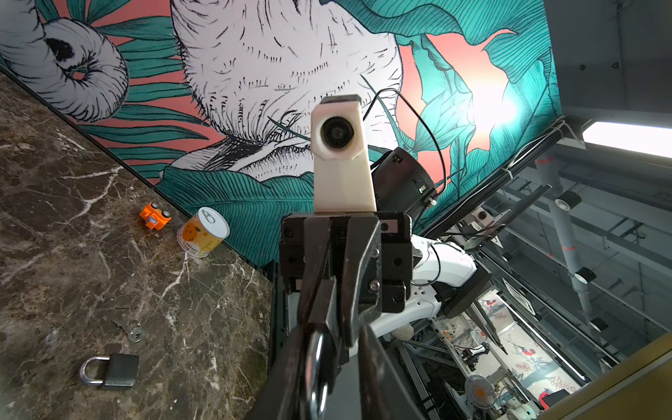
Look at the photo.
ok so the spot at pixel 356,198 and the padlock shackle at 315,366, which one is further away from the camera in this shot the spot at pixel 356,198
Which one's further back, the spot at pixel 430,62 or the spot at pixel 252,367? the spot at pixel 430,62
Which is more close to camera, the spot at pixel 274,263 or the spot at pixel 216,108? the spot at pixel 216,108
If I'm looking through this camera, how far away is the spot at pixel 384,132? Round it. Don't use digits. sixty-two centimetres
What's the camera depth reading for the spot at pixel 279,301? Round it. Don't use digits. sixty-one centimetres
how far apart the padlock shackle at 315,366 and the spot at pixel 356,198
Round it. Don't use digits. twelve centimetres
